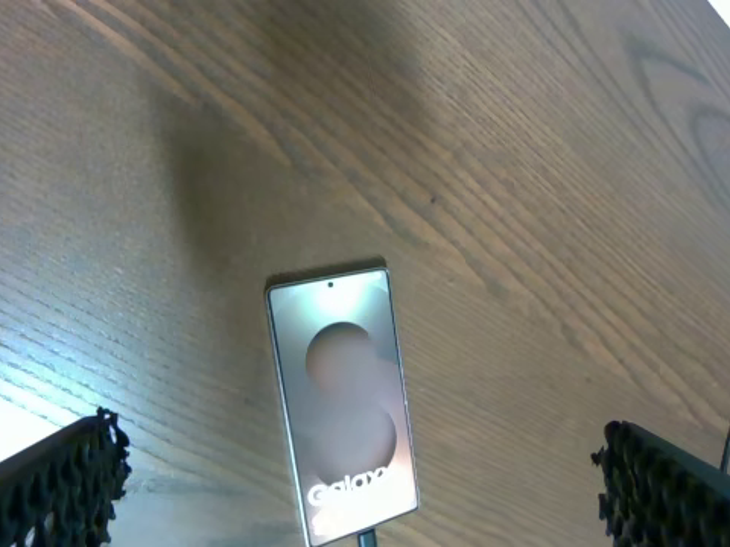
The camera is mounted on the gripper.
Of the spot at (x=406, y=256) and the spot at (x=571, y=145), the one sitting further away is the spot at (x=571, y=145).
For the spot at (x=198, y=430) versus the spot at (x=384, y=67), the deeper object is the spot at (x=384, y=67).
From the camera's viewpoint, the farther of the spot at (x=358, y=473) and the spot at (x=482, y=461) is the spot at (x=482, y=461).
